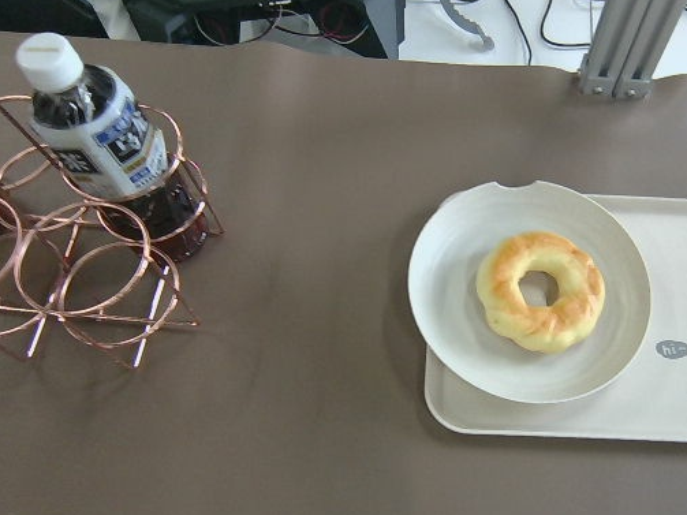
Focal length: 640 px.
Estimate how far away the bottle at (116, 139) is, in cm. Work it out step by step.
Actual span: about 6.2 cm
Endpoints: (71, 177), (145, 117)
Span in pixels = sqrt((145 - 71)^2 + (177 - 117)^2) = 95 px
Distance = focal length * actual span / span in pixels = 640 * 6.2 / 95 = 41.8 cm
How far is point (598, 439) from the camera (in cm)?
49.3
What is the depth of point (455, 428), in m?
0.482
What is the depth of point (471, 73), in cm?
63.7
